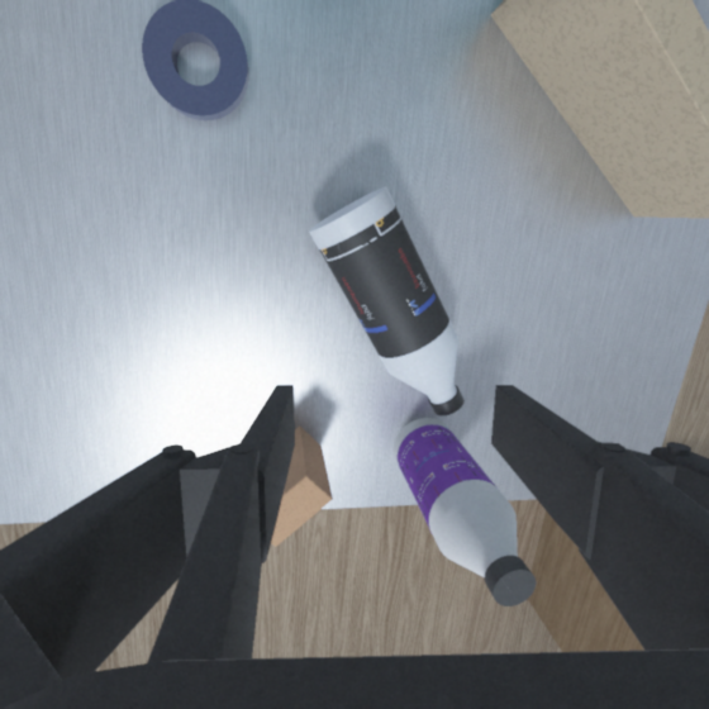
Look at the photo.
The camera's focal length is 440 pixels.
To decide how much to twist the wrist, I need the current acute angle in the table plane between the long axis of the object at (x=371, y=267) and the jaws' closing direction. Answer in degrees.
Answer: 60
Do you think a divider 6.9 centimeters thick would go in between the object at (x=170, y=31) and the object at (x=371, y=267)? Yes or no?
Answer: Yes.
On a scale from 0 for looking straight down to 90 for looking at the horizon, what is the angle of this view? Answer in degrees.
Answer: 21
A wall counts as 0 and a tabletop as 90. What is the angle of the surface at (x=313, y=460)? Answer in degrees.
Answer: 0
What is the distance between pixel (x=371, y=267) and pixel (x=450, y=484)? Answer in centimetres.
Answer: 17.9
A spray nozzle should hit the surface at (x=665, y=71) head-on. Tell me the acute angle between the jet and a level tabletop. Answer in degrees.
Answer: 0
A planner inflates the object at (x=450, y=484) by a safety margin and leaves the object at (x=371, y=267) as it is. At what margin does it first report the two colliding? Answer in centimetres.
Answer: 2.2
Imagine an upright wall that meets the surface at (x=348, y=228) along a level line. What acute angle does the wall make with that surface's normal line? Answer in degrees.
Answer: 17
